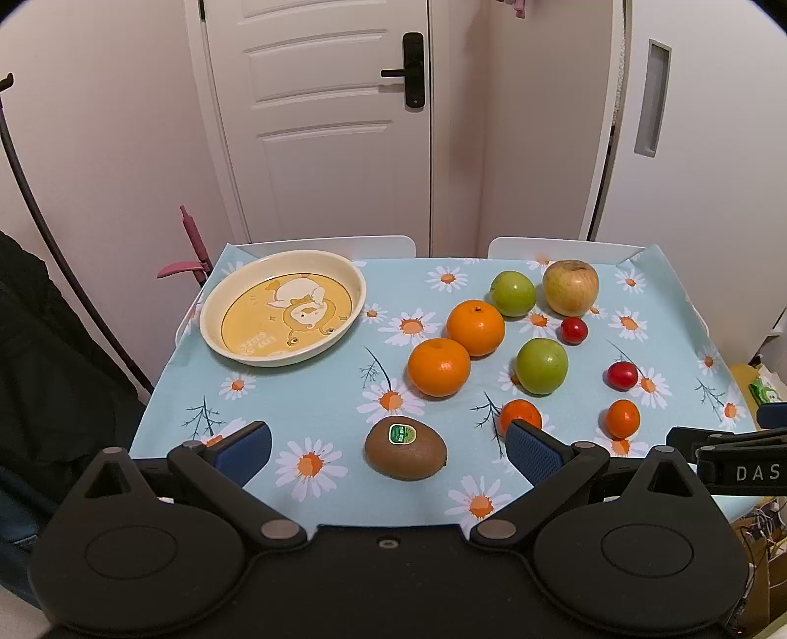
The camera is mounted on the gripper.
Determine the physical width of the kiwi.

2.6in

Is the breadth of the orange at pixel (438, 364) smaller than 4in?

yes

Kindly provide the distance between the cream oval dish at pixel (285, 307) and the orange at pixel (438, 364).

8.6in

